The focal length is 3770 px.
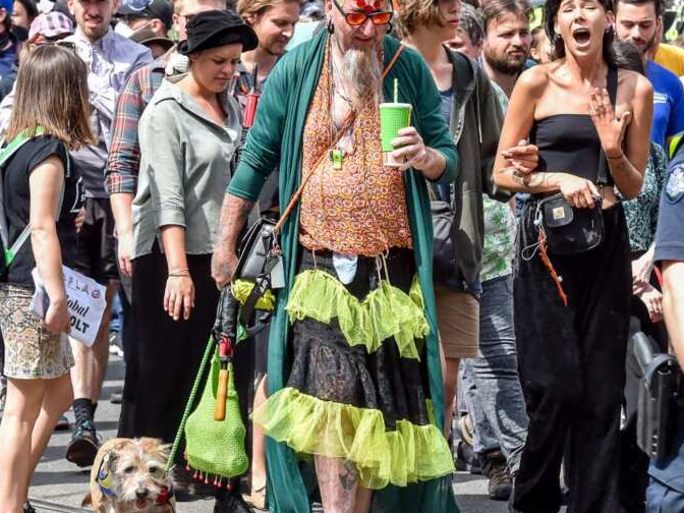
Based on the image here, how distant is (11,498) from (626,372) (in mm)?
2375

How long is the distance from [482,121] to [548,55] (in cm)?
38

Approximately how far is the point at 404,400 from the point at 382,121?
1091 mm

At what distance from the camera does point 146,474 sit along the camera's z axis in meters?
13.6

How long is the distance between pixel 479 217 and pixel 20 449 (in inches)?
76.2

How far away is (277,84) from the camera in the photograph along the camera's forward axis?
1289cm

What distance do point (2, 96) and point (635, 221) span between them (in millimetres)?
6054

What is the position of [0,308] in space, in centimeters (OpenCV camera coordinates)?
(-132, 20, 1461)

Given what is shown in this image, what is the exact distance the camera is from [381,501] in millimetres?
13068

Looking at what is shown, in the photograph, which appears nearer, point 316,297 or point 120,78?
point 316,297

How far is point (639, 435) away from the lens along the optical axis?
9.44 meters

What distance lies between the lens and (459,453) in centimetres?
1812

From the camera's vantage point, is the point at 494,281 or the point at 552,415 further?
the point at 494,281

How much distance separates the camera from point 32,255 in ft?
47.7

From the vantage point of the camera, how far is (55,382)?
47.7 ft

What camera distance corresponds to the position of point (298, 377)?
12.7 meters

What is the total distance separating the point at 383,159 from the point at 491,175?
1.71 m

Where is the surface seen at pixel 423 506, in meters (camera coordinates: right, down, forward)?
(0.28, 0.86, 12.93)

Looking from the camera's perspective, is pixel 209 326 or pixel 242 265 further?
pixel 209 326

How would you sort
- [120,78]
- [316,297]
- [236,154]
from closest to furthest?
[316,297]
[236,154]
[120,78]

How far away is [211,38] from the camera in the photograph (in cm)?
1466

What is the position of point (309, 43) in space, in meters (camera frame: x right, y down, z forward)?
(-0.11, -0.73, 12.89)

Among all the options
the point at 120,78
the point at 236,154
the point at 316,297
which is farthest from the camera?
the point at 120,78
